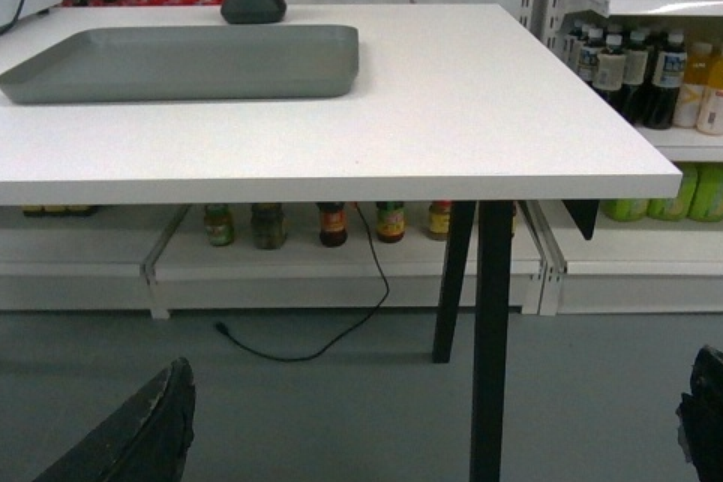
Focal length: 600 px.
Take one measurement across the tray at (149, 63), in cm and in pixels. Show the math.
Real span ≈ 37.0 cm
Endpoints: (15, 66), (357, 60)
Span in the image = sqrt((357 - 15)^2 + (66 - 60)^2) = 342 px
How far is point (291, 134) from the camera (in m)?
0.523
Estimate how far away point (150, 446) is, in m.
0.082
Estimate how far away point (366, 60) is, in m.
0.726
